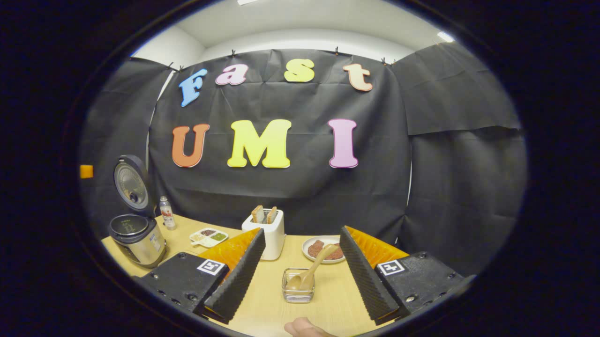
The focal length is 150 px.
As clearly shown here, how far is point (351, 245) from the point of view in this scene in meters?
0.109

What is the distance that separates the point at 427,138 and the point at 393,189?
407 mm

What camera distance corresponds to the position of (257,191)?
775 millimetres

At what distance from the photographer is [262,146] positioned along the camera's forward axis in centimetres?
78.3

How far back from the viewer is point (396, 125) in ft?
2.498

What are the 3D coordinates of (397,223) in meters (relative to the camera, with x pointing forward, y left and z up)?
(0.782, -0.622, -0.379)

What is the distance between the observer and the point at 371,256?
0.272 feet

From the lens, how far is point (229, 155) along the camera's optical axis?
77.3cm

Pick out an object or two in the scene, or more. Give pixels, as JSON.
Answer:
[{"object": "bottle", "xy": [165, 213]}]

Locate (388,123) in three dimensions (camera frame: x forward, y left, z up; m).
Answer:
(0.769, -0.535, 0.334)

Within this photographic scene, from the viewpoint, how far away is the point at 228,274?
63 millimetres

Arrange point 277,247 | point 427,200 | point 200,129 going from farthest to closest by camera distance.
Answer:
point 200,129, point 427,200, point 277,247

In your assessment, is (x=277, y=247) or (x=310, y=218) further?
(x=310, y=218)

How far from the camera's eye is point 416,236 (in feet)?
2.064

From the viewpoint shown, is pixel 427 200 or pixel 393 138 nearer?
pixel 427 200

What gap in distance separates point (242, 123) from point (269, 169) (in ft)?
1.112

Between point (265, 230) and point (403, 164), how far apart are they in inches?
33.25

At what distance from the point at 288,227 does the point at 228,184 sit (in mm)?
432
